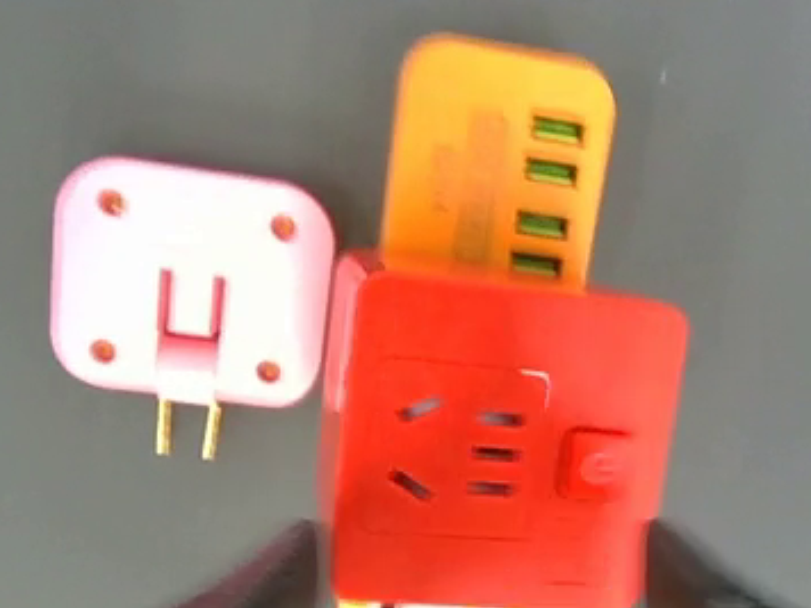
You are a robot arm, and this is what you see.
(1) Suppose you stand behind the camera facing the same way. Which shoulder, right or left, is the pink adapter farther from?
(a) right
(b) left
Solution: (a) right
(2) If the camera image is displayed rotated a half-turn, which side, left or right, would the plug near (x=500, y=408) be on relative to the pink adapter?
(a) left
(b) right
Solution: (a) left
(3) Tearing strips off a print of this image starting at its top, which of the plug or the pink adapter is torn away first?
(a) the plug
(b) the pink adapter
Solution: (b) the pink adapter
